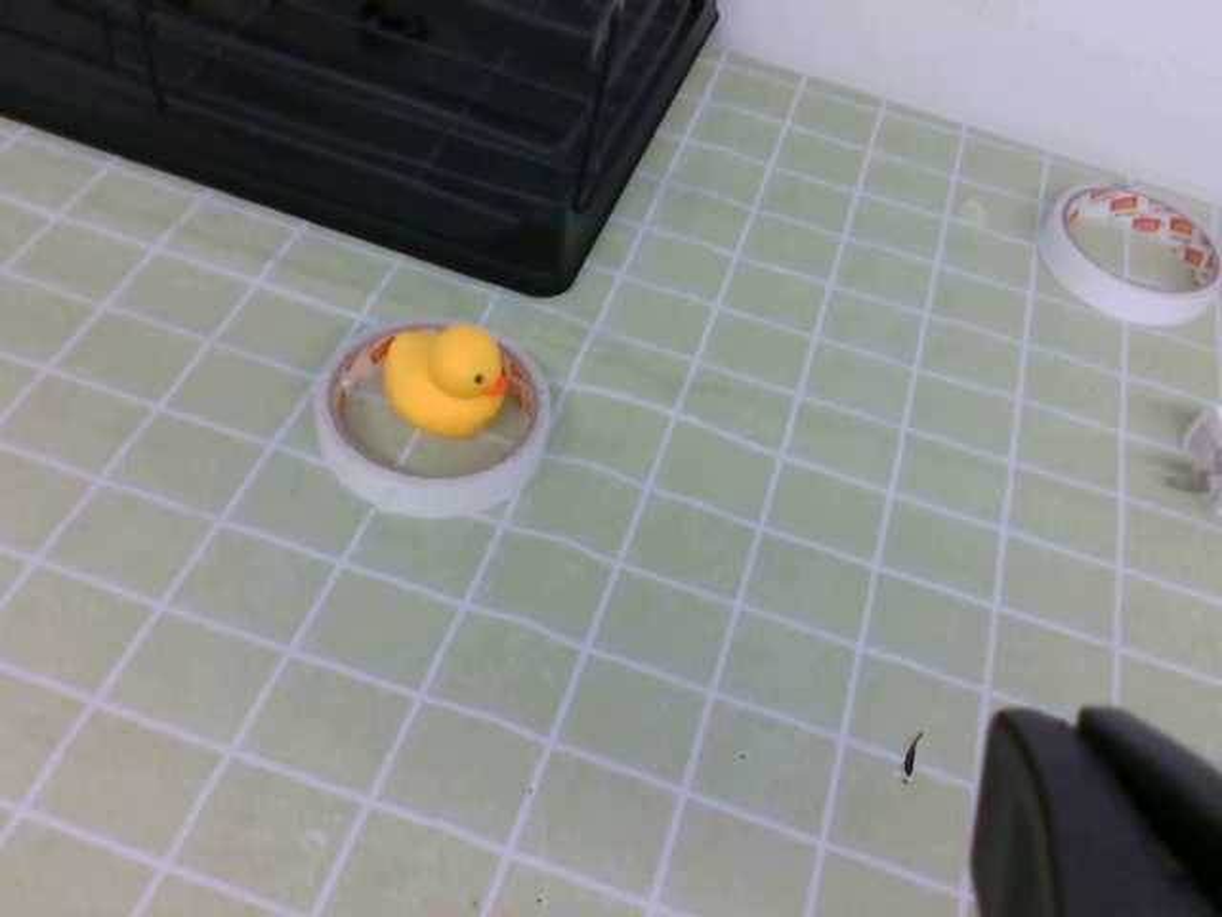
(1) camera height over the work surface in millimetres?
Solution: 361
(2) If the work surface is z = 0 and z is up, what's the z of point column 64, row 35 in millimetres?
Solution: 28
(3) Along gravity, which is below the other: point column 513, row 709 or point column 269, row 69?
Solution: point column 513, row 709
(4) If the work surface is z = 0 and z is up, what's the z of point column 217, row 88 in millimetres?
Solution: 32
